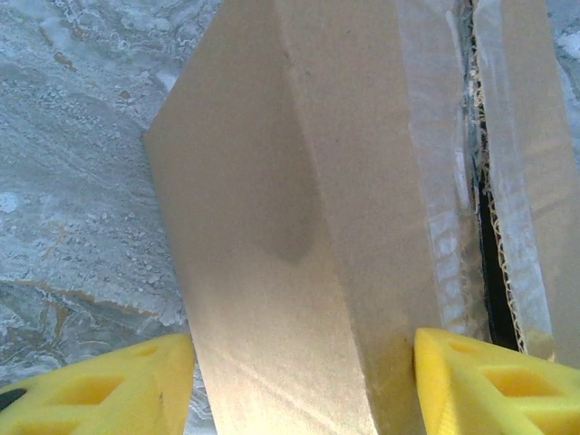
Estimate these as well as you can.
[request] In this image, which is closer: the spot at [526, 44] or the spot at [424, 252]?
[reply] The spot at [424, 252].
[request] In terms of distance to the camera, which is greater: the spot at [276, 333] or the spot at [211, 246]?
[reply] The spot at [211, 246].
[request] What's the distance from my viewpoint to the spot at [140, 91], in cm?
[reply] 21.4 cm.
[request] Can you tell how far the box at [272, 227] is from the camera, in cm?
[reply] 9.8 cm.
